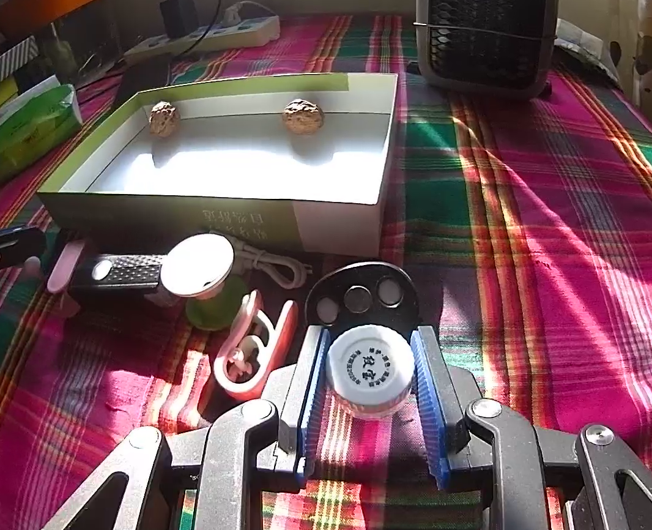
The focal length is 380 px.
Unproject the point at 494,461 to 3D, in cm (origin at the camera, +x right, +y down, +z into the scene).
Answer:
(3.1, 3.8, 6.0)

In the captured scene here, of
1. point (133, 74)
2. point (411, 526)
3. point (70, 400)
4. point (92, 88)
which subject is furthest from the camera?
point (92, 88)

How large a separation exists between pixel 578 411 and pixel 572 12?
632mm

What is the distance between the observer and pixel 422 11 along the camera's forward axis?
0.250 meters

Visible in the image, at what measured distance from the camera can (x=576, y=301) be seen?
153mm

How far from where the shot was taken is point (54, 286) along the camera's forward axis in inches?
6.66

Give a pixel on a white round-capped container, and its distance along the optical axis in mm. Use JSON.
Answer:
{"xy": [369, 371], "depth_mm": 104}

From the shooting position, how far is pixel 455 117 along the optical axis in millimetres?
265

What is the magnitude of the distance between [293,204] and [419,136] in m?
0.134

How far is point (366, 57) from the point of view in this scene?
1.208ft

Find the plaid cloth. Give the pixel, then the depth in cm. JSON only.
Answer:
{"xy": [552, 231], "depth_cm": 18.2}

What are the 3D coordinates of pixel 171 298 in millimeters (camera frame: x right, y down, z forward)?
(-74, 17, 169)

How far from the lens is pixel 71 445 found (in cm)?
13.5

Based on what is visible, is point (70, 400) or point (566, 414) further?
point (70, 400)

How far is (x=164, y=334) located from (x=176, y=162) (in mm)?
149

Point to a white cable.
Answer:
[271,261]

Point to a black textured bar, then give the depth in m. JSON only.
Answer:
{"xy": [123, 272], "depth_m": 0.171}

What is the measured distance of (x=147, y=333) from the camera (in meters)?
0.173

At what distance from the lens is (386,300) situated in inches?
5.82

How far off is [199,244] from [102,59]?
0.653m

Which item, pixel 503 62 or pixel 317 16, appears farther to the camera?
pixel 317 16
